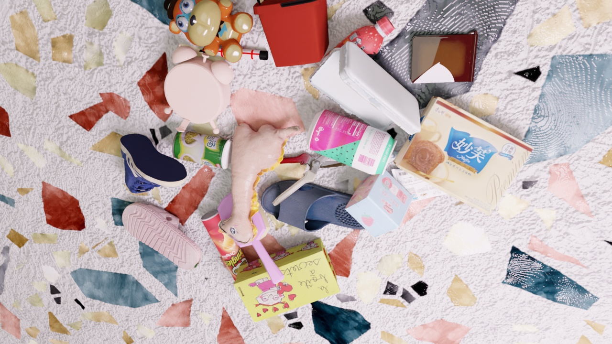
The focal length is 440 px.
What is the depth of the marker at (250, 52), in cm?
89.2
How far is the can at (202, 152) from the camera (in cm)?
96.9
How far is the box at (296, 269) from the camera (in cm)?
103.2
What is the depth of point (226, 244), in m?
1.053
